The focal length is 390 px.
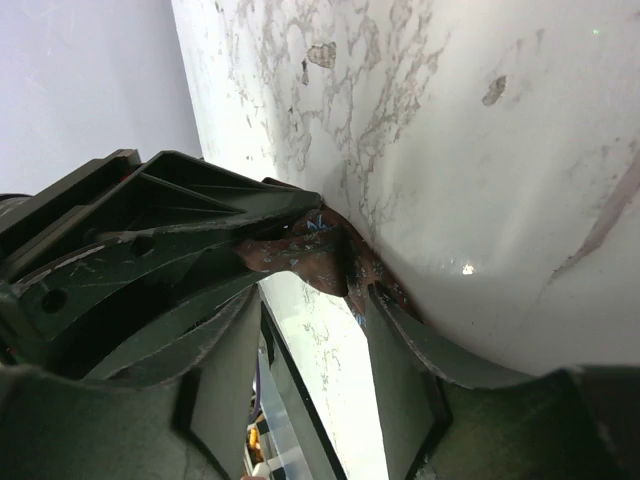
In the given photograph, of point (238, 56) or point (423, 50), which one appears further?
point (238, 56)

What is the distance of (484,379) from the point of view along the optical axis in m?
0.06

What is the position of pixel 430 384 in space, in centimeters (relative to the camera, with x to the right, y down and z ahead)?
(1.9, 2.5, 6.7)

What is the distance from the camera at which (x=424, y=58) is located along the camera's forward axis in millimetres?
96

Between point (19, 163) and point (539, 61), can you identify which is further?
point (19, 163)

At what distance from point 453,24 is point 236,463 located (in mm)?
120

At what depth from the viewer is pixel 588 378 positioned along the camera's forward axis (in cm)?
3.3

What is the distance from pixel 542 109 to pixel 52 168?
0.73 metres

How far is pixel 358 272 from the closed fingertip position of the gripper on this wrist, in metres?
0.02

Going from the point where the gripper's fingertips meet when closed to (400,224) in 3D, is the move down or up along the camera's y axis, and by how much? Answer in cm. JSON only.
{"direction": "up", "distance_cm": 2.6}

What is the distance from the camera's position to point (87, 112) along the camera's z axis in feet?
1.95

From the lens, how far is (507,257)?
0.291 feet

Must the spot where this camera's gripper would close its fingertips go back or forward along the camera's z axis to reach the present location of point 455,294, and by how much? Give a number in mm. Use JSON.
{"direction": "back", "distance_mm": 38}

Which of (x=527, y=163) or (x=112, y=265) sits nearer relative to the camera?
(x=527, y=163)

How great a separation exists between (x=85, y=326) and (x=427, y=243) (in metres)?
0.13

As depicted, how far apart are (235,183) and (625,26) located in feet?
0.52

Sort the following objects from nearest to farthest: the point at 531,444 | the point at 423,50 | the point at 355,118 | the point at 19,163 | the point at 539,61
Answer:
the point at 531,444 → the point at 539,61 → the point at 423,50 → the point at 355,118 → the point at 19,163

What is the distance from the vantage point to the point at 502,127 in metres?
0.08

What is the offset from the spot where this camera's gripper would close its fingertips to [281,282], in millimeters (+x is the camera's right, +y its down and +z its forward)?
(-29, 15, 185)

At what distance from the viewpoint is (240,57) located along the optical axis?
260mm

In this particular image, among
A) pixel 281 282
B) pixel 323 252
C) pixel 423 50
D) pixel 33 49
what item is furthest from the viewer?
pixel 33 49

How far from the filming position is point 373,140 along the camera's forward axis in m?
0.13

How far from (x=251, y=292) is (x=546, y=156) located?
9.8 centimetres

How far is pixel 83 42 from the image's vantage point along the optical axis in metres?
0.54

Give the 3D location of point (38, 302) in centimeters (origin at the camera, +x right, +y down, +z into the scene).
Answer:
(-8.6, 1.9, 11.9)

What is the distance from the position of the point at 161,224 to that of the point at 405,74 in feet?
0.38

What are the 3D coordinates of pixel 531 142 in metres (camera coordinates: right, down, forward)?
(0.041, -0.019, 0.075)
